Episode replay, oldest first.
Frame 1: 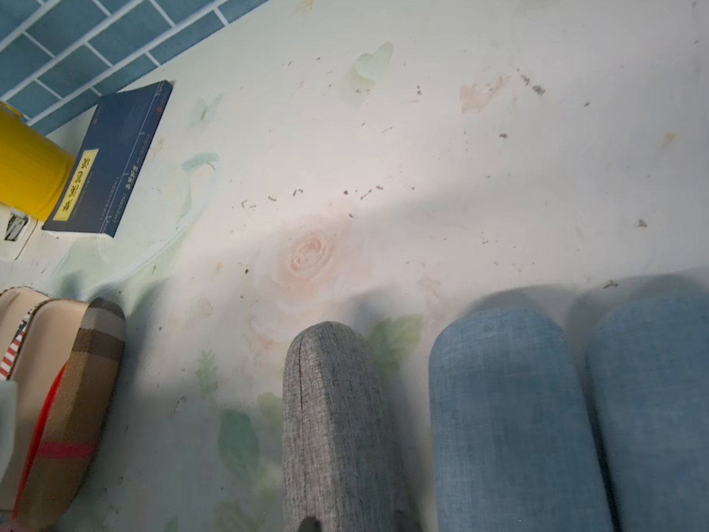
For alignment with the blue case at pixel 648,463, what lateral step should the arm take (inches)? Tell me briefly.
Roughly 3.9 inches right for the blue case at pixel 648,463.

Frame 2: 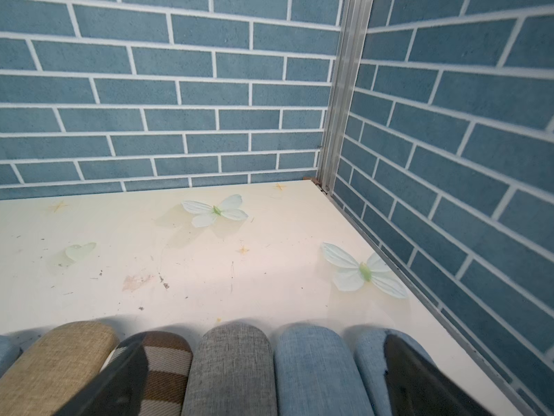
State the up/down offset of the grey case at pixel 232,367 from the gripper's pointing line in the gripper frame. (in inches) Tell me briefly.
The grey case at pixel 232,367 is 3.3 inches down.

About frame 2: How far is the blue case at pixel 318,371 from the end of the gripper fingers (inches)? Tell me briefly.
About 4.1 inches from the blue case at pixel 318,371.

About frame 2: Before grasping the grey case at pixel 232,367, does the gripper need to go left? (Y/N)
Y

